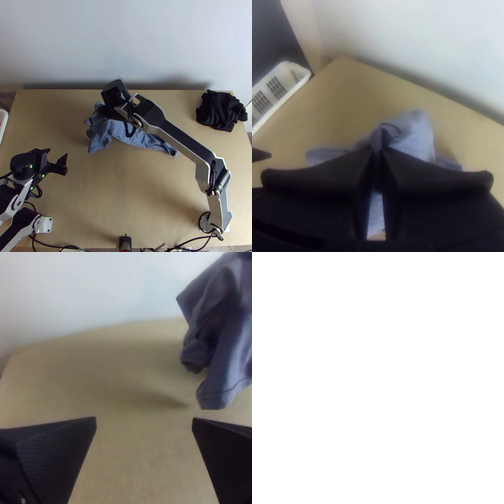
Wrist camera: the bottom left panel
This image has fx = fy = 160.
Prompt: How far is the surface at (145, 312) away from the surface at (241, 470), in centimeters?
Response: 63.6 cm

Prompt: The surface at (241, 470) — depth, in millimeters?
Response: 49 mm

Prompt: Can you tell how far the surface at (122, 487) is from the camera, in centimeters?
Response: 18.9 cm

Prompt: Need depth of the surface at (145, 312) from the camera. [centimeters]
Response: 61.0 cm

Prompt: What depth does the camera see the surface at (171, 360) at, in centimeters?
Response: 37.0 cm

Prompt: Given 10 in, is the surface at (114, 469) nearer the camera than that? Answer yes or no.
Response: yes

